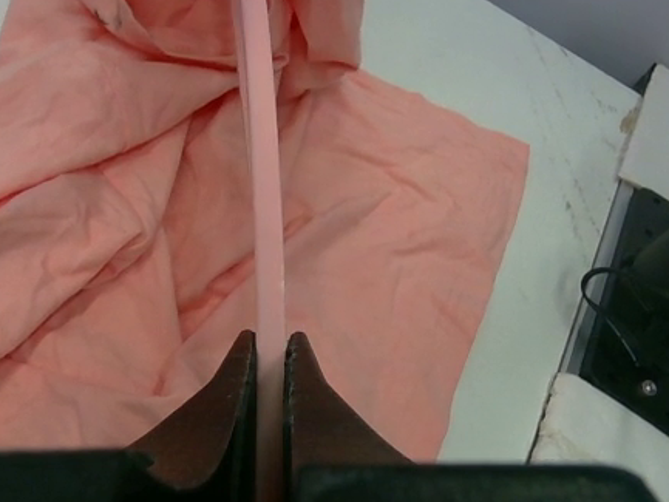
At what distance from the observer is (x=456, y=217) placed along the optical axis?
409mm

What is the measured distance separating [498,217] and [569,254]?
0.057m

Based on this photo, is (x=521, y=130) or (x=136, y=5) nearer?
(x=136, y=5)

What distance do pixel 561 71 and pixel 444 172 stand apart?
217 millimetres

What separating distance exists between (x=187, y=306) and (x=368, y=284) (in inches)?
4.32

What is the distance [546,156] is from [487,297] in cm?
16.3

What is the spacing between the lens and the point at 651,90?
580 mm

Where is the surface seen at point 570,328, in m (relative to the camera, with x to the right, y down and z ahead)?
(0.151, 0.050, 0.389)

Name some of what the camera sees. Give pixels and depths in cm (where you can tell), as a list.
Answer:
- hanger [252, 119]
- t-shirt [79, 212]: 27.7 cm

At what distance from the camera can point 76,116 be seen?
31.3cm

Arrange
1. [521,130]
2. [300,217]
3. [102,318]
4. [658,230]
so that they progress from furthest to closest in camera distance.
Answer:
[521,130]
[658,230]
[300,217]
[102,318]

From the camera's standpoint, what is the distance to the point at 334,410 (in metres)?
0.101

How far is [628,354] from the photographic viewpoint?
380mm

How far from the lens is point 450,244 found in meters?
0.393

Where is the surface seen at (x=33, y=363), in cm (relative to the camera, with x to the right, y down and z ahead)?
(-13.3, 5.0, 25.7)

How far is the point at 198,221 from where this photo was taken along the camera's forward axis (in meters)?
0.316

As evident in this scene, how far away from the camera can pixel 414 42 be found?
20.34 inches

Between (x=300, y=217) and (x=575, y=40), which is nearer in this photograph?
(x=300, y=217)
